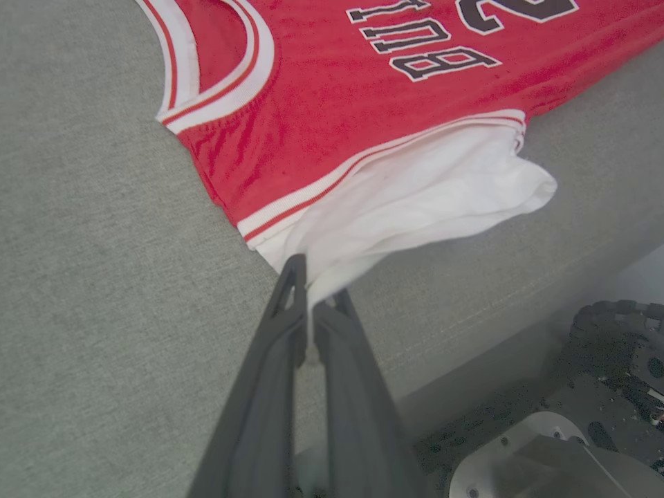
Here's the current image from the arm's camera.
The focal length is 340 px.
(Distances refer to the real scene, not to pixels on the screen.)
Pixel (169, 371) lies at a distance from pixel (652, 186) of about 36.6 centimetres.
The distance from pixel (366, 63) to pixel (57, 178) is 20.8 centimetres.
The z-distance from the camera to pixel (652, 186) is 26.0 centimetres.
The distance of pixel (155, 205) from pixel (277, 27) is about 15.3 centimetres.
Of pixel (169, 371) and pixel (486, 31), the lower depth value goes to pixel (169, 371).
